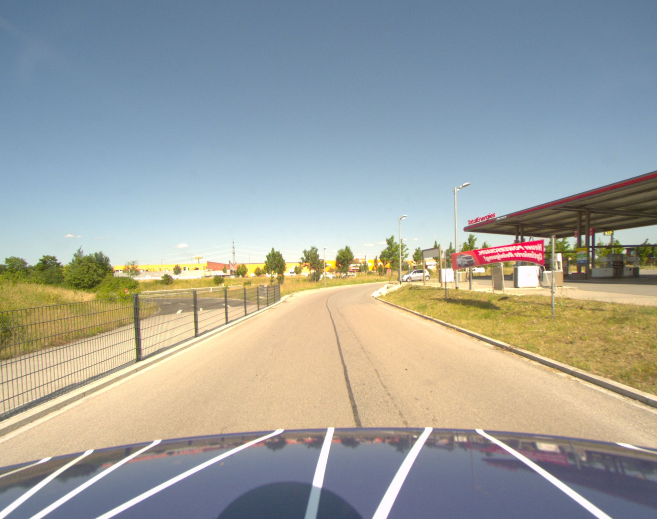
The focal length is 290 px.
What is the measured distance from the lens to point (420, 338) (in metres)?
7.66

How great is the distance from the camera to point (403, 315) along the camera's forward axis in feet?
39.9

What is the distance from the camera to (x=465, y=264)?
1141 centimetres

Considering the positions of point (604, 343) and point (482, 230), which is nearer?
point (604, 343)

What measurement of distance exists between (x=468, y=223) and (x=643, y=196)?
50.7 feet

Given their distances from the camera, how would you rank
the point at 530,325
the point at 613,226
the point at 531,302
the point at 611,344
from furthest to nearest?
the point at 613,226
the point at 531,302
the point at 530,325
the point at 611,344

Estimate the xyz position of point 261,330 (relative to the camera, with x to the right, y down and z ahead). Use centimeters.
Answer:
(-236, 250, 1000)

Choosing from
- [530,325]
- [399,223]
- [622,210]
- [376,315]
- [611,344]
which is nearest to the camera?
[611,344]

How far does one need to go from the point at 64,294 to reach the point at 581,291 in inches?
1393

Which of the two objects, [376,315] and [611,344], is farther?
[376,315]

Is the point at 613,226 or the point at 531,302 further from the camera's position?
the point at 613,226

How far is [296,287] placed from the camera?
34.3 meters

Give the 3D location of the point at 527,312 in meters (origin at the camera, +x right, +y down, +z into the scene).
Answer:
(5.86, 1.57, 8.32)

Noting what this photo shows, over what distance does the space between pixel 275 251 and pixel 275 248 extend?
1.20 ft

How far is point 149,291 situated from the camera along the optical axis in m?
64.7

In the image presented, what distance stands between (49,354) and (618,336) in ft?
48.3

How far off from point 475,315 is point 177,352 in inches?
356

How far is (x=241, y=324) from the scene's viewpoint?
1149cm

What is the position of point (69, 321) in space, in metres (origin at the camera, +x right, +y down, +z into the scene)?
(-14.51, 3.49, 16.05)

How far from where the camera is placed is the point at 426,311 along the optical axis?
39.9ft

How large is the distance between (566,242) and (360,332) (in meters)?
58.0

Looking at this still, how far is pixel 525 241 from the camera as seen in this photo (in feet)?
97.2

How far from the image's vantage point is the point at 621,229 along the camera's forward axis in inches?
1151
